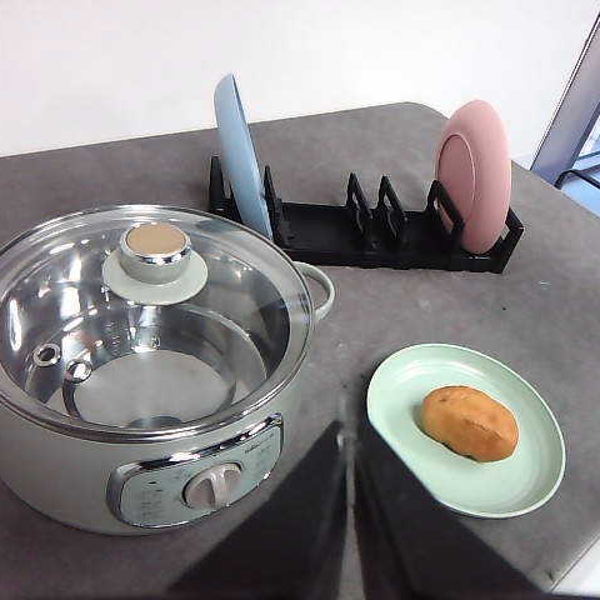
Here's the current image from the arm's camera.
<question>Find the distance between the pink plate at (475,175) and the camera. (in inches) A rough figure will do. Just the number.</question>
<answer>28</answer>
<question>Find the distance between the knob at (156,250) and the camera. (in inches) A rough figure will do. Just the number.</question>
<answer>15</answer>
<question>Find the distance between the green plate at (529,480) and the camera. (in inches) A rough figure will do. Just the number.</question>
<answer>22</answer>
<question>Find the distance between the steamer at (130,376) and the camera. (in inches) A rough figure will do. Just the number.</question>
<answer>20</answer>
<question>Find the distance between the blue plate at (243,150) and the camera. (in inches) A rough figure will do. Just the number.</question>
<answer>24</answer>
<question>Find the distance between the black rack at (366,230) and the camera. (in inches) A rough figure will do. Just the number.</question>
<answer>29</answer>
